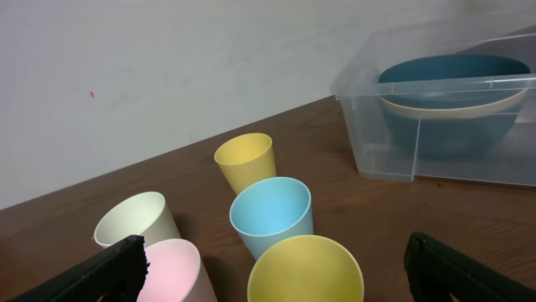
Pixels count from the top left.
Find the left/right offset of the container at column 440, row 127 relative to the tips of the gripper. (Unit: cm)
right by 18.7
From the wrist camera, does the yellow cup at column 306, row 269 show up left or right of the gripper?
right
Please estimate the fingertips' distance from the light blue cup at column 270, row 214. (Unit: cm) Digits only.
21.8
How far away along the pointing direction is the yellow cup at column 306, row 269 from the gripper fingertips? (Unit: cm) Digits only.
8.7
Camera frame question: should the TCP go up or down to point at the yellow cup at column 306, row 269?
down
How far into the scene is the container at column 440, row 127, counting from the camera? (Unit: cm) Digits only.
29.6
